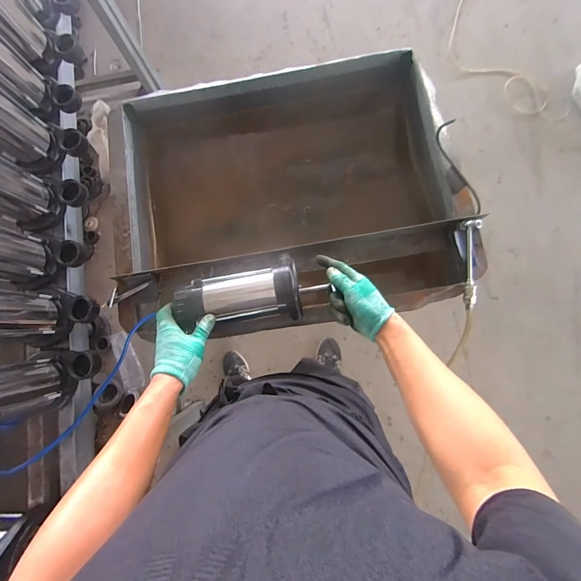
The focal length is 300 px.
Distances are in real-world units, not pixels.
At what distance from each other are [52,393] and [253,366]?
900 mm

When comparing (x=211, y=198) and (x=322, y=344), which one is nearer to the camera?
(x=211, y=198)

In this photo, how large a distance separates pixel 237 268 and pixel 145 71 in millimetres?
1173

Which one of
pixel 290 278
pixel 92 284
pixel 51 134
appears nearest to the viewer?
pixel 290 278

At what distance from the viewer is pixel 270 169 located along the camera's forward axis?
833 millimetres

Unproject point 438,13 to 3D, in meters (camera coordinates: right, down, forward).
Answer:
(0.709, -1.338, 1.447)

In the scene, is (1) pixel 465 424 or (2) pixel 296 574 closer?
(2) pixel 296 574

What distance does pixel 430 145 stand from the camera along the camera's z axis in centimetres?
67.9

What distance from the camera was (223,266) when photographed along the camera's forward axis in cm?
64.0

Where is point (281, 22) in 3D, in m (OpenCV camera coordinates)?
(-0.051, -1.400, 1.515)

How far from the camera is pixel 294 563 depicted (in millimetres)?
198

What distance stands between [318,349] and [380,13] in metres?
1.684

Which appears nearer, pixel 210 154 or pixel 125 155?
pixel 125 155

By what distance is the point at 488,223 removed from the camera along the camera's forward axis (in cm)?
144.3

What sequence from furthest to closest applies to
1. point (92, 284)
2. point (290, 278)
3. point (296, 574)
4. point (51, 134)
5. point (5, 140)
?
1. point (92, 284)
2. point (51, 134)
3. point (5, 140)
4. point (290, 278)
5. point (296, 574)

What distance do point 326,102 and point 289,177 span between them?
0.206m

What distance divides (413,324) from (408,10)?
1532 millimetres

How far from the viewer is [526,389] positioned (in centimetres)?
140.5

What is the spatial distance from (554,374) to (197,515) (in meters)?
1.595

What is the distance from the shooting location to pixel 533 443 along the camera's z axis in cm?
144.2

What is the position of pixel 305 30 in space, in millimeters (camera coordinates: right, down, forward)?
(75, -1349, 1515)

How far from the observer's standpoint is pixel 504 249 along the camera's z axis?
1422 millimetres

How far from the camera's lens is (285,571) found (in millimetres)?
192
